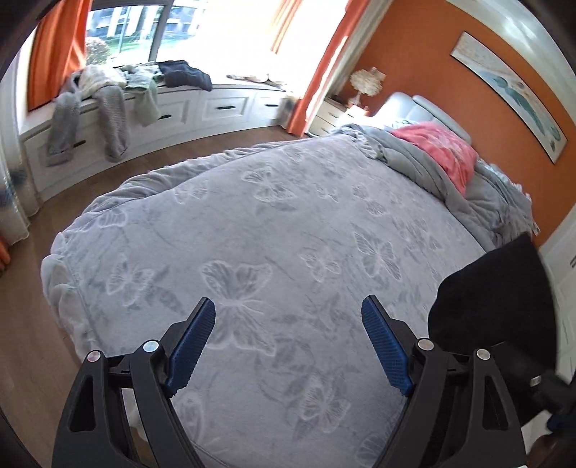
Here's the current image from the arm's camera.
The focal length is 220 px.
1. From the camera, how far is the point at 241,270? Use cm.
29.6
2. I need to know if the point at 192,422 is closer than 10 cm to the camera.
No
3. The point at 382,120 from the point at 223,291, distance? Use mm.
1725
